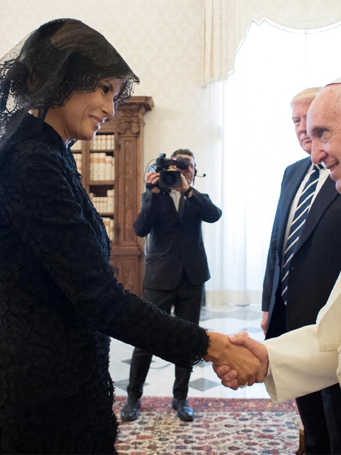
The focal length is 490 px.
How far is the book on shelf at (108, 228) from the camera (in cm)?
667.6
